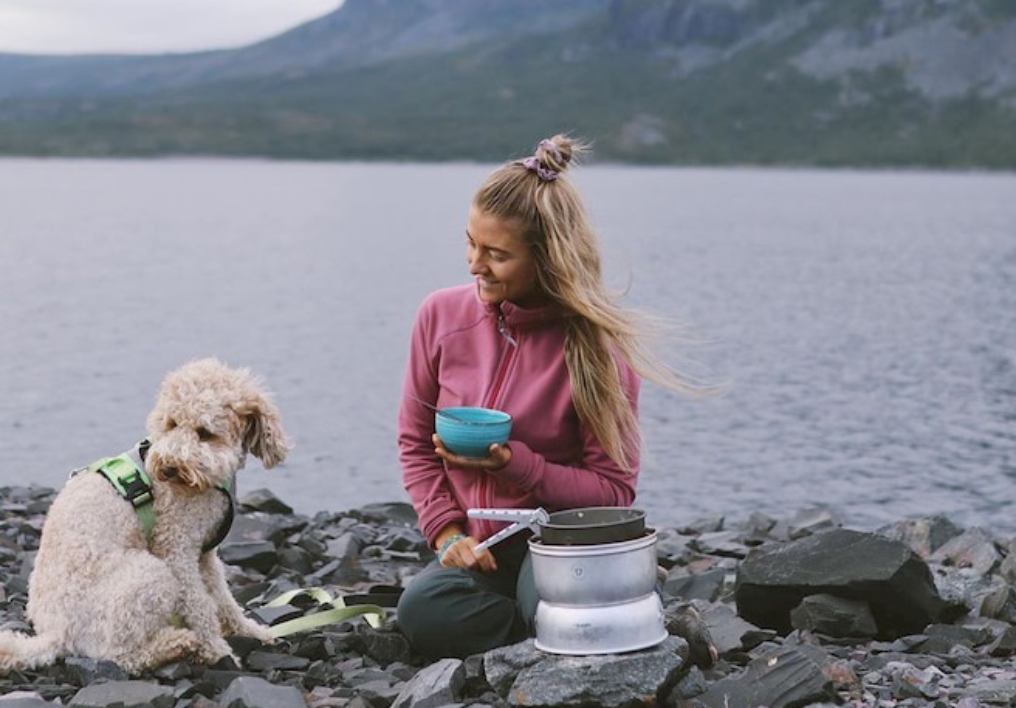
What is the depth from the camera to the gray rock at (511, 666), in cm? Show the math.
Edges: (533, 639), (489, 685)
Physical size parallel to the image plane ≈ 24.1 cm
Size in pixels = √((533 - 489)² + (685 - 639)²) = 64 px
Focal length ≈ 1450 px
Distance from the camera = focal length · physical size / size in pixels = 1450 · 24.1 / 64 = 546.0 cm
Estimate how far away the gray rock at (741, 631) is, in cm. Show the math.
Edges: (709, 634), (775, 634)
Physical size parallel to the image plane ≈ 29.6 cm
Size in pixels = 775 - 709 = 66 px
Distance from the camera = focal length · physical size / size in pixels = 1450 · 29.6 / 66 = 650.3 cm
